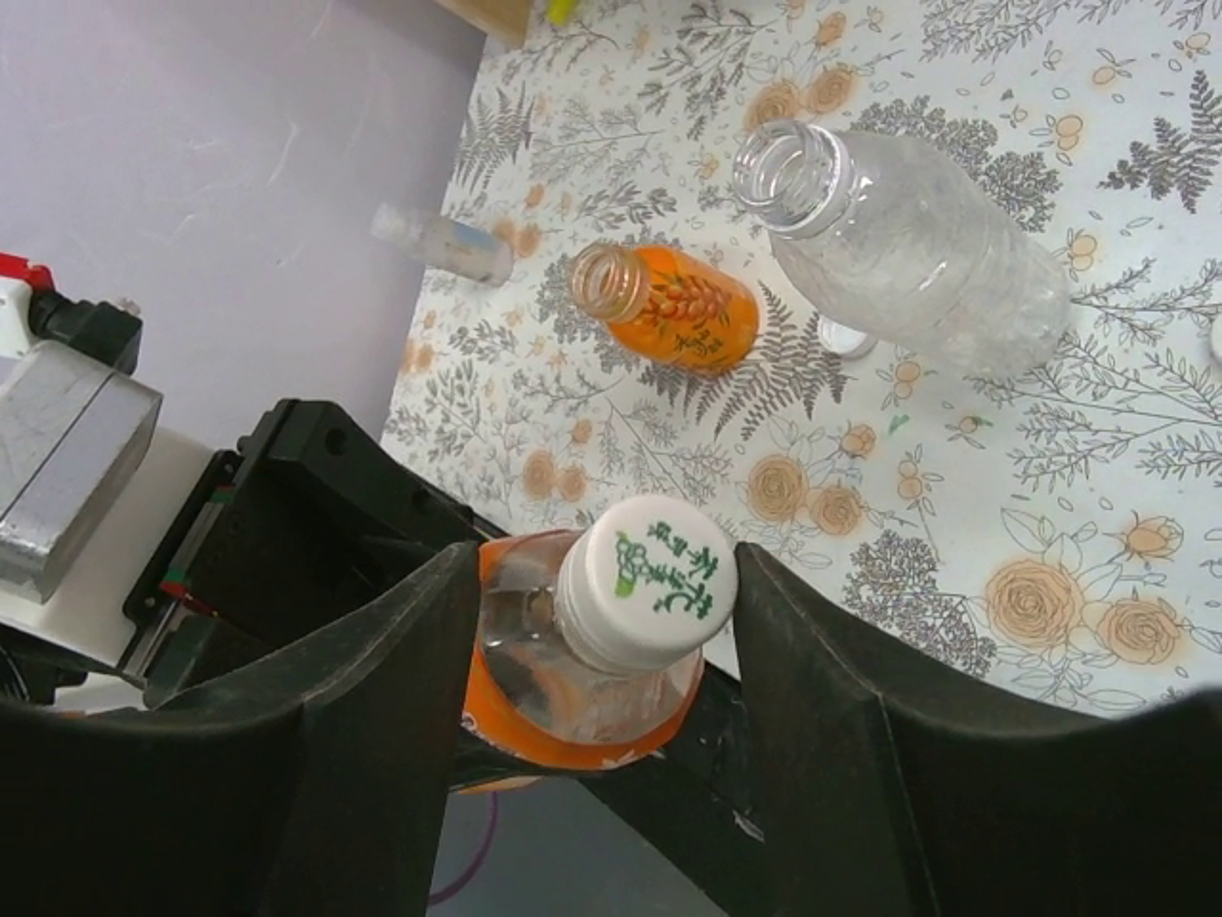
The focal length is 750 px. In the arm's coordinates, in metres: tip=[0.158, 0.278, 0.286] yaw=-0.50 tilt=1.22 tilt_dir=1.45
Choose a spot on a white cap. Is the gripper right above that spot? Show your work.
White cap: pixel (646, 587)
Going straight down, the gripper lands at: (604, 563)
Gap right in the image ≈ 0.016 m
Gap up in the image ≈ -0.005 m
Image right, in the arm's axes = (cos(yaw), sin(yaw)) = (cos(-0.50), sin(-0.50)) = (0.878, -0.479)
Image up, in the arm's axes = (-sin(yaw), cos(yaw)) = (0.479, 0.878)
Move = gap right × image right + gap up × image up = 0.016 × (0.878, -0.479) + (-0.005) × (0.479, 0.878) = (0.012, -0.012) m
New position = tip + move = (0.158, 0.278) + (0.012, -0.012) = (0.170, 0.266) m
Length of the move = √(0.012² + (-0.012)²) = 0.017 m
Lined up (within 0.02 m)? 0.017 < 0.02, so yes
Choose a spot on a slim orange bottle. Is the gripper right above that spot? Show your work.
Slim orange bottle: pixel (669, 306)
Going straight down, the gripper lands at: (604, 563)
Gap right in the image ≈ -0.145 m (as if seen from straight overhead; perspective puts the point's pixel right of the landing spot)
Gap up in the image ≈ 0.152 m
Image right, in the arm's axes = (cos(yaw), sin(yaw)) = (cos(-0.50), sin(-0.50)) = (0.878, -0.479)
Image up, in the arm's axes = (-sin(yaw), cos(yaw)) = (0.479, 0.878)
Move = gap right × image right + gap up × image up = -0.145 × (0.878, -0.479) + 0.152 × (0.479, 0.878) = (-0.055, 0.203) m
New position = tip + move = (0.158, 0.278) + (-0.055, 0.203) = (0.103, 0.481) m
Length of the move = √((-0.055)² + 0.203²) = 0.210 m
Lined up (within 0.02 m)? 0.210 ≥ 0.02, so no
